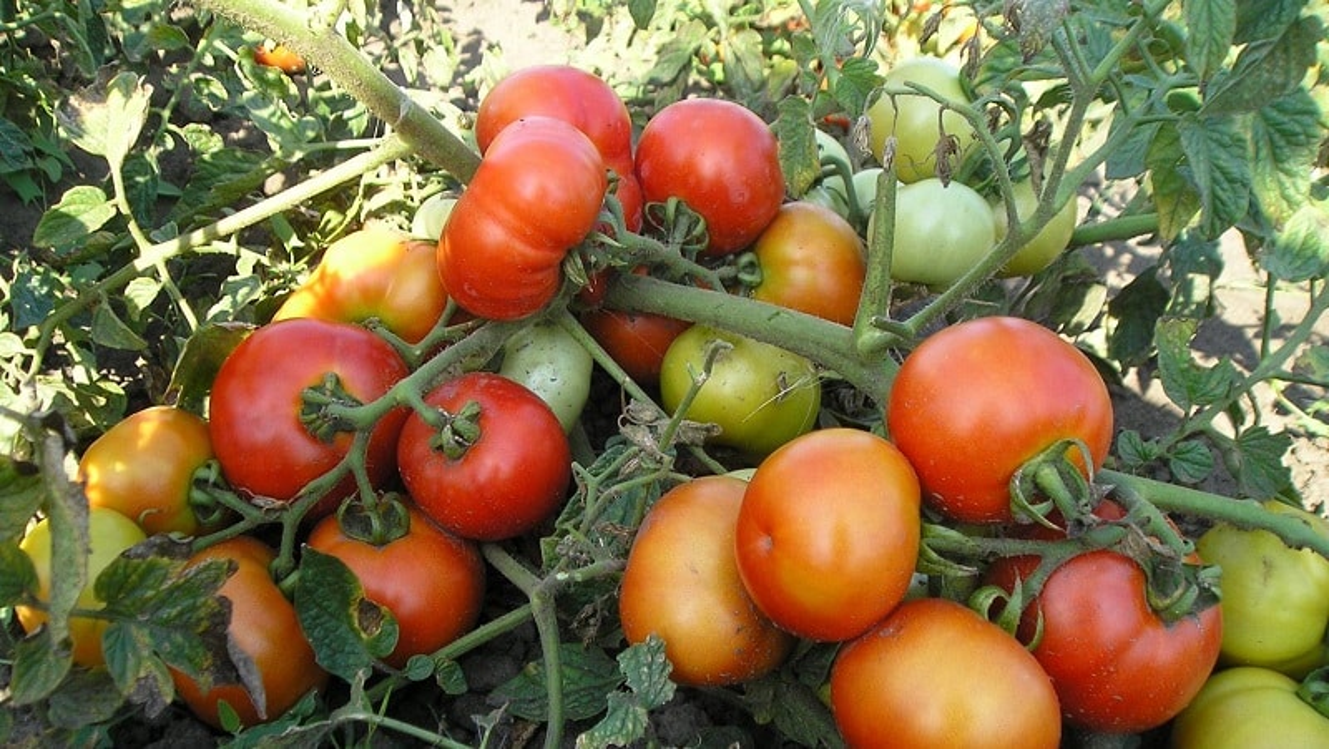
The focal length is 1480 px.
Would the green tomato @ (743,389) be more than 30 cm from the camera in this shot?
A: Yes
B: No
A
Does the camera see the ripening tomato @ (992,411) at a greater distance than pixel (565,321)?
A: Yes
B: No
B
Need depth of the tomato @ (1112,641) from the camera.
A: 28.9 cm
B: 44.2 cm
B
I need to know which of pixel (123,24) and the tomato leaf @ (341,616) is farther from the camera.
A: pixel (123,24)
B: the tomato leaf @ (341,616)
A
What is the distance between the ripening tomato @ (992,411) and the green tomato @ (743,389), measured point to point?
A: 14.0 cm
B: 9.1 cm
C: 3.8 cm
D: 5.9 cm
A
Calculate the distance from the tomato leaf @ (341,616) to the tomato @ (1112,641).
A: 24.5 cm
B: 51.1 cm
A
